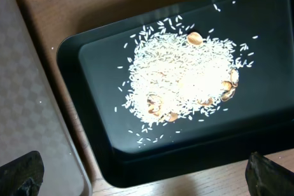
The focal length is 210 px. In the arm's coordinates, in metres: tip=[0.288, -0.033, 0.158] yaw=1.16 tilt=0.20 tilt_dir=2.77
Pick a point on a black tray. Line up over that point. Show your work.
Black tray: at (93, 153)
Spot straight below the gripper: (143, 93)
Gap right in the image ≈ -0.058 m
Gap up in the image ≈ -0.063 m
Image right, in the arm's axes = (cos(yaw), sin(yaw)) = (cos(1.16), sin(1.16)) = (0.399, 0.917)
Image up, in the arm's axes = (-sin(yaw), cos(yaw)) = (-0.917, 0.399)
Move = gap right · image right + gap up · image up = -0.058 · (0.399, 0.917) + (-0.063) · (-0.917, 0.399) = (0.035, -0.078) m
Goal = tip + move = (0.288, -0.033) + (0.035, -0.078) = (0.323, -0.111) m
Distance to move = √(0.035² + (-0.078)²) = 0.085 m
Lined up already (within 0.02 m)? 0.085 ≥ 0.02, so no
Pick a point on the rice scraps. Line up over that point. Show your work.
Rice scraps: at (185, 77)
Spot straight below the gripper: (143, 93)
Gap right in the image ≈ 0.050 m
Gap up in the image ≈ 0.021 m
Image right, in the arm's axes = (cos(yaw), sin(yaw)) = (cos(1.16), sin(1.16)) = (0.399, 0.917)
Image up, in the arm's axes = (-sin(yaw), cos(yaw)) = (-0.917, 0.399)
Move = gap right · image right + gap up · image up = 0.050 · (0.399, 0.917) + 0.021 · (-0.917, 0.399) = (0.001, 0.054) m
Goal = tip + move = (0.288, -0.033) + (0.001, 0.054) = (0.289, 0.021) m
Distance to move = √(0.001² + 0.054²) = 0.054 m
Lined up already (within 0.02 m)? 0.054 ≥ 0.02, so no
